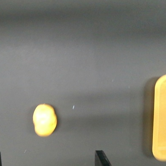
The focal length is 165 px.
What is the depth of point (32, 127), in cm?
53.3
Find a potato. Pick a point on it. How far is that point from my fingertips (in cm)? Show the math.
Where the fingertips would meet: at (48, 162), depth ≈ 16.4 cm
Potato: at (44, 119), depth ≈ 47.6 cm
Ahead = object depth - fingertip depth = 47.6 - 16.4 = 31.2 cm
Right of the fingertips ≈ -3.1 cm
Down from the fingertips ≈ -0.4 cm
Distance = √(ahead² + right² + down²) = √(31.2² + (-3.1)² + (-0.4)²) = 31.4 cm
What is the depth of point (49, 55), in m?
0.49
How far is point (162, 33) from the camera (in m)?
0.47
